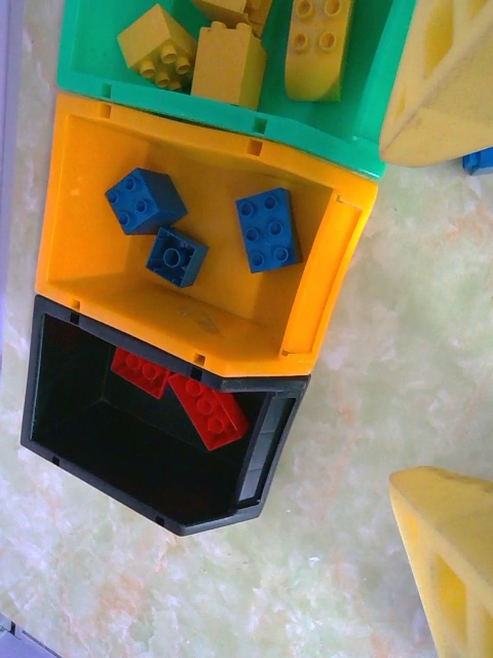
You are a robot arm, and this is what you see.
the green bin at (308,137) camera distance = 7.3 inches
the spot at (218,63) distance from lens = 9.0 inches
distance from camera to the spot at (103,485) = 10.8 inches
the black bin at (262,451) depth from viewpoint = 10.7 inches
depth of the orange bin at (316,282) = 9.0 inches
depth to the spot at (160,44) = 8.8 inches
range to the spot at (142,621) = 16.2 inches
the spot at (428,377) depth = 10.2 inches
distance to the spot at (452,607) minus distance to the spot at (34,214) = -10.8 inches
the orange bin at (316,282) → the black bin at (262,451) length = 4.8 inches
